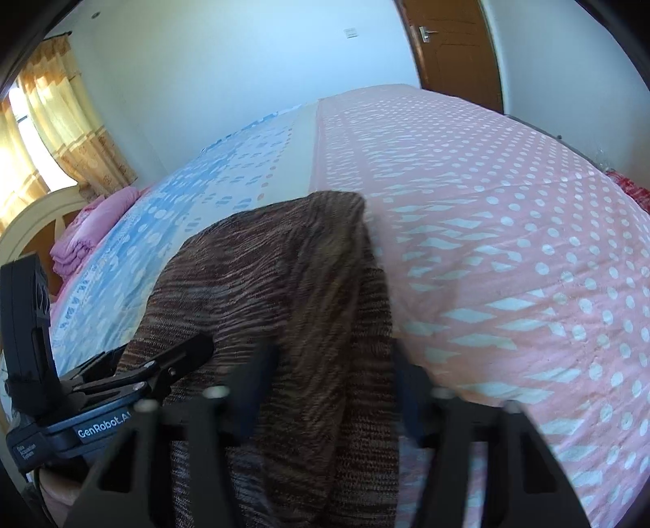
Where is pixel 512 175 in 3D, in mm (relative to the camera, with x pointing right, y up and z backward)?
(170, 94, -166)

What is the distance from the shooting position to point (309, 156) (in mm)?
336

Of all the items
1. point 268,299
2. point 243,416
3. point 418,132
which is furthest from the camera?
point 418,132

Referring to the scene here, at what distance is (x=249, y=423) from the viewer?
0.226ft

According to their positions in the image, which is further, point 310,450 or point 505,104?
point 505,104

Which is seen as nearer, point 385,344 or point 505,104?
point 385,344

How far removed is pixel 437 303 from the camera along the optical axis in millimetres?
119

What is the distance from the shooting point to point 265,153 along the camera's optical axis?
43.6 cm

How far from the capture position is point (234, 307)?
0.14 m

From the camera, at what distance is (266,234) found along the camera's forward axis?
6.51 inches

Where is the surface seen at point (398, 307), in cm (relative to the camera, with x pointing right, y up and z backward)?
(3.7, -1.5, -12.5)

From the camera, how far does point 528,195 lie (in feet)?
0.47

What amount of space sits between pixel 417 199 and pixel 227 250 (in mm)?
152

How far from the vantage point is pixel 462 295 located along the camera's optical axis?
4.55 inches

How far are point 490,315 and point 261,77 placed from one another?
205.3cm

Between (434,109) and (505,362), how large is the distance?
465 millimetres

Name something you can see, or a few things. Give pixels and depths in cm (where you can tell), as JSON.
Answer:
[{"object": "pale headboard", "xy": [35, 219]}, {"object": "garment", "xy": [277, 291], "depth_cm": 12.9}]

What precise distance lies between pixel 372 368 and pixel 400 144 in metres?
0.28
